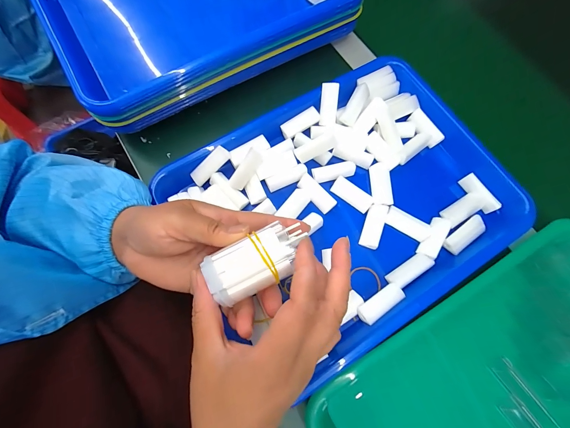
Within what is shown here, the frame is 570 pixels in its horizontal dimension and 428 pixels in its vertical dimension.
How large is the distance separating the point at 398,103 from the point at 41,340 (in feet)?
1.266

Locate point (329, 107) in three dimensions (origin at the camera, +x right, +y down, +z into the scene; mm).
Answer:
(51, -120, 296)

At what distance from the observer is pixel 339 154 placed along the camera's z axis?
30.0 cm

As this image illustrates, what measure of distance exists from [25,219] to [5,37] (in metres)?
0.787

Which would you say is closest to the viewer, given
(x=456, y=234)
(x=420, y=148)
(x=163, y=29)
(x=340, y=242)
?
(x=340, y=242)

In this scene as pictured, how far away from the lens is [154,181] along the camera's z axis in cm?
26.9

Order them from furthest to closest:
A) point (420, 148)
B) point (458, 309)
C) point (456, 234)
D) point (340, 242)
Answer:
point (420, 148) → point (456, 234) → point (458, 309) → point (340, 242)

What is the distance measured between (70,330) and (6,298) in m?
0.044

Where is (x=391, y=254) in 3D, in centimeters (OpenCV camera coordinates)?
(11.0, 4.3, 27.4)

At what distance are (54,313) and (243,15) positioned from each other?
0.398 meters

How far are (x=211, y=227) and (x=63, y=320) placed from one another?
0.129 metres

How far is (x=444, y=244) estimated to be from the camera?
26.9 centimetres

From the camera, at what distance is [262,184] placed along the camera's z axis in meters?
0.287

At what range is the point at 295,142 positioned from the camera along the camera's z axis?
301 millimetres

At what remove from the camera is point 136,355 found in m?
0.228

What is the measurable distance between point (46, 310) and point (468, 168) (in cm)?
41.3

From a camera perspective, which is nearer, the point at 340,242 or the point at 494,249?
the point at 340,242

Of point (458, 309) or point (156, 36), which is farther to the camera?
point (156, 36)

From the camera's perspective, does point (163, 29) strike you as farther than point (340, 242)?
Yes

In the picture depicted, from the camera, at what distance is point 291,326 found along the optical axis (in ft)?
0.488

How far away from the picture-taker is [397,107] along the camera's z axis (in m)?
0.306

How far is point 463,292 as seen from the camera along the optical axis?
0.801 ft

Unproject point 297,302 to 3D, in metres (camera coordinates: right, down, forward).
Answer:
(0.007, 0.050, 0.150)
